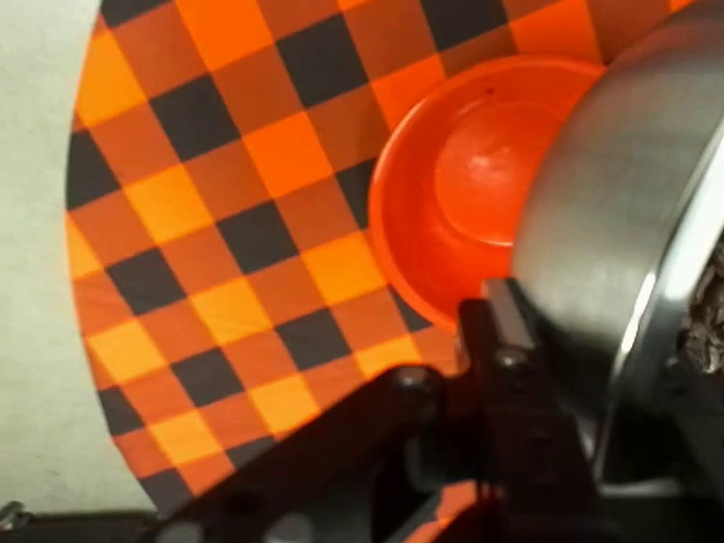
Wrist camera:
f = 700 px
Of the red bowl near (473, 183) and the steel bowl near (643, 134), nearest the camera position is the steel bowl.
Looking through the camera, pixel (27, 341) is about 149.0 cm away.
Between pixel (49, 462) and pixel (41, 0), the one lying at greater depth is pixel (49, 462).
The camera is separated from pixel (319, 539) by 9.0 cm.
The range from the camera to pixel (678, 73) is 11.6 cm.
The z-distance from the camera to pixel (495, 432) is 10.0 cm.
